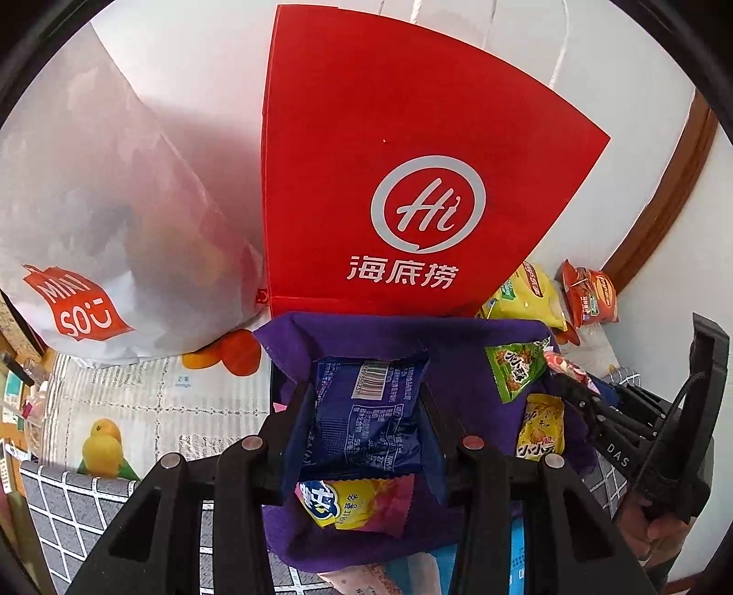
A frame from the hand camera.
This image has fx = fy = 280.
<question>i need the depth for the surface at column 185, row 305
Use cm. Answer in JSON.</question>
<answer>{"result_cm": 18.3}</answer>
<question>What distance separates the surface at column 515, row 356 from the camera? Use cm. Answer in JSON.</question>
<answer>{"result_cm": 28.6}</answer>
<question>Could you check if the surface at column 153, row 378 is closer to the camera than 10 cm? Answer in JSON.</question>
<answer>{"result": false}</answer>
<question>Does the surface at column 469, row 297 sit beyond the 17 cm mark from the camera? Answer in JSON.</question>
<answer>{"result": true}</answer>
